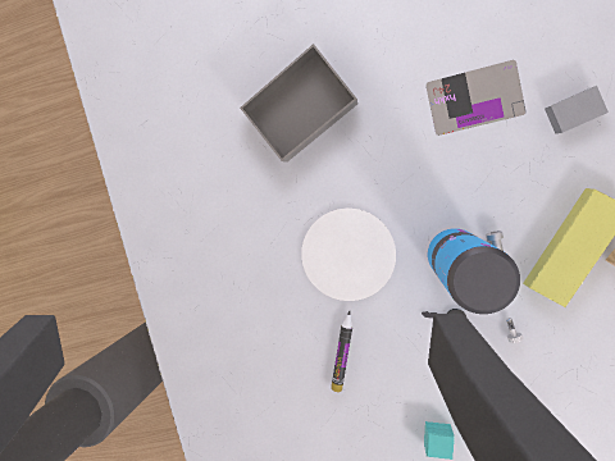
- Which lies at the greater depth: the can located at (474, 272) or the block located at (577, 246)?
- The block
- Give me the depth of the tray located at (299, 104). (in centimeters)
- About 50.5 cm
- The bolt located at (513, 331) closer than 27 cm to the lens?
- No
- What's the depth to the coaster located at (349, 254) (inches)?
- About 20.3 in
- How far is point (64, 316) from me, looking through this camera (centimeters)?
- About 127.4 cm
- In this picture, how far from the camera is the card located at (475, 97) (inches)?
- About 19.1 in
